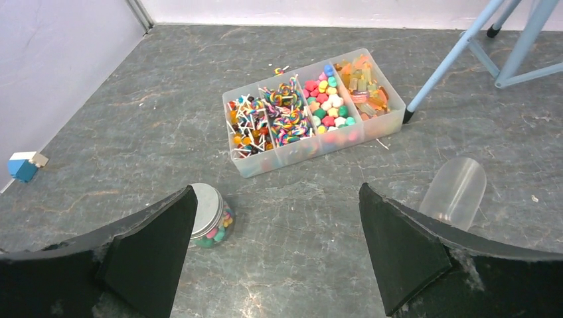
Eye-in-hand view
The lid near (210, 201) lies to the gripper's left.
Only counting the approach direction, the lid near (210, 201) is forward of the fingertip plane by 131 millimeters.
